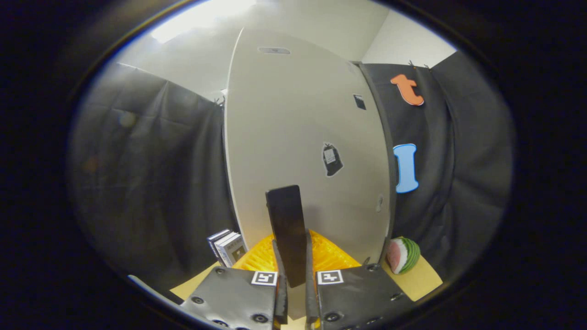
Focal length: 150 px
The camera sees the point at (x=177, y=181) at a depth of 60 centimeters.
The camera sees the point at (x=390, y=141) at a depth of 28 centimeters.
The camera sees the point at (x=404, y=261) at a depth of 35 centimeters.
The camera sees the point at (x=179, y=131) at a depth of 61 centimeters.
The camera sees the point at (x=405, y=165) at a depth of 63 centimeters.
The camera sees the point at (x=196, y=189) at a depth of 71 centimeters.
